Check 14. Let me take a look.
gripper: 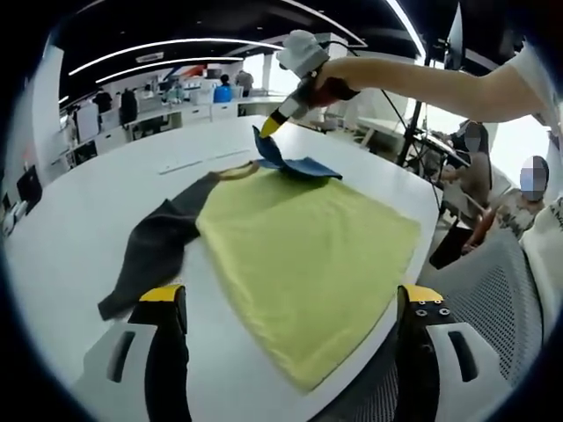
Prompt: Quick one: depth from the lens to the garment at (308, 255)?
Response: 25.4 centimetres.

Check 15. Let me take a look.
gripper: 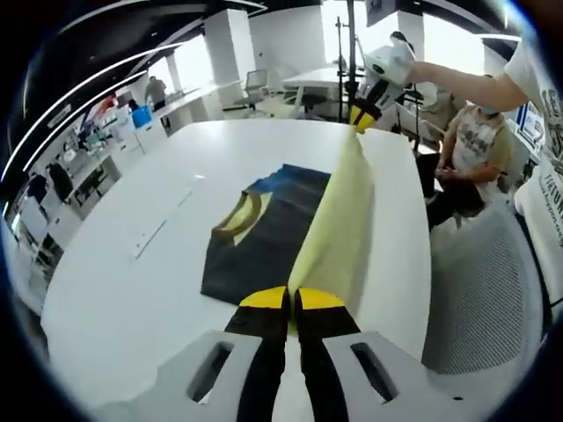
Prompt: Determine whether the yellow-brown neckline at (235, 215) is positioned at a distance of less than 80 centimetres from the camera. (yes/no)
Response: Yes.

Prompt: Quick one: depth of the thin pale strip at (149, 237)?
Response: 35.1 centimetres.

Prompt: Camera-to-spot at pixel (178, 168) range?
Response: 56.2 centimetres.

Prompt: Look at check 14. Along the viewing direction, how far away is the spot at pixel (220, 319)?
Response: 16.8 centimetres.

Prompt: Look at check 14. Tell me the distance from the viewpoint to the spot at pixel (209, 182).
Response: 38.8 centimetres.

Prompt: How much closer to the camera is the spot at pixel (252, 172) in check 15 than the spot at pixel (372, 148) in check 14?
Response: 183.6 centimetres.

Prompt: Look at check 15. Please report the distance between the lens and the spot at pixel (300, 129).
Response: 64.8 centimetres.

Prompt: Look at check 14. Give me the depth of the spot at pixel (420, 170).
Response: 158.0 centimetres.

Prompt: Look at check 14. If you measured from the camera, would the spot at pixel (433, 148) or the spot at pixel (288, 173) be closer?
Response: The spot at pixel (288, 173).

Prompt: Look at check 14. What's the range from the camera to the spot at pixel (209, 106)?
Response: 198.9 centimetres.

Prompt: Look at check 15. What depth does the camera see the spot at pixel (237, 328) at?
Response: 6.8 centimetres.

